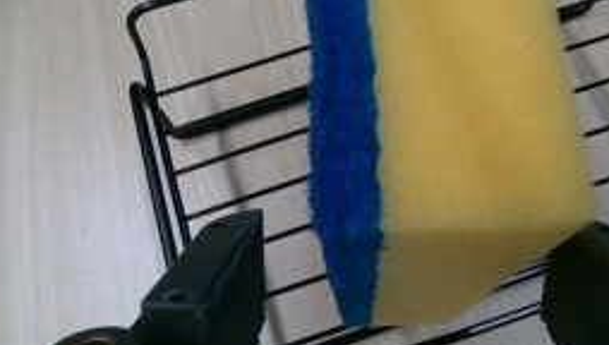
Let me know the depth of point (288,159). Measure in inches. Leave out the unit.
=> 8.9
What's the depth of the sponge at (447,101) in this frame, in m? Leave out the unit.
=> 0.066
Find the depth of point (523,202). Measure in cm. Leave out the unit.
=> 6.0
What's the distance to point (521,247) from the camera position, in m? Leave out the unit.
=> 0.060
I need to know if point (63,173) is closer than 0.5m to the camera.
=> yes
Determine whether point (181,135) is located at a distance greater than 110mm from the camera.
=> yes
